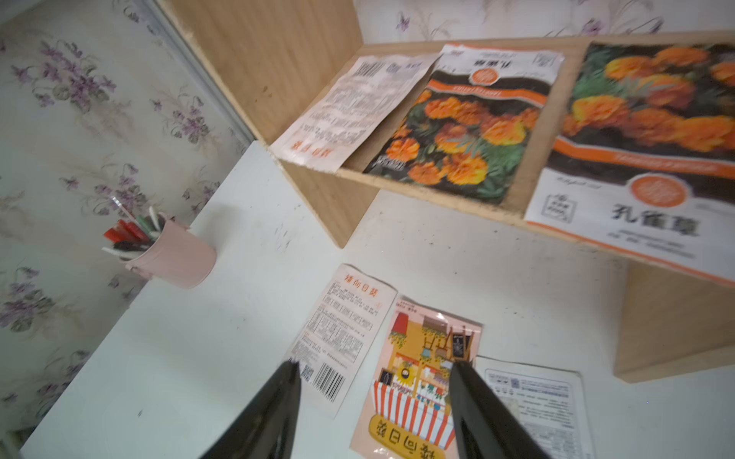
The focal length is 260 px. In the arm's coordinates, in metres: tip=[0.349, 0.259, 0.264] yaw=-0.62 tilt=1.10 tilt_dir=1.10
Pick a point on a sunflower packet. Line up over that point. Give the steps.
Sunflower packet: at (455, 148)
Going straight down, the gripper lands at: (434, 407)
Offset right in the image ≈ 0.056 m
Offset up in the image ≈ 0.144 m
Image right, in the arm's axes = (cos(yaw), sin(yaw)) = (cos(-0.62), sin(-0.62)) = (0.814, -0.581)
Image up, in the arm's axes = (-sin(yaw), cos(yaw)) = (0.581, 0.814)
Move = offset right * image right + offset up * image up = 0.056 * (0.814, -0.581) + 0.144 * (0.581, 0.814) = (0.129, 0.085) m
Target = tip + move = (0.349, 0.259) + (0.129, 0.085) = (0.478, 0.344) m
Distance to move = sqrt(0.129^2 + 0.085^2) = 0.154 m
Lined up before moving (within 0.02 m)? 0.154 >= 0.02, so no
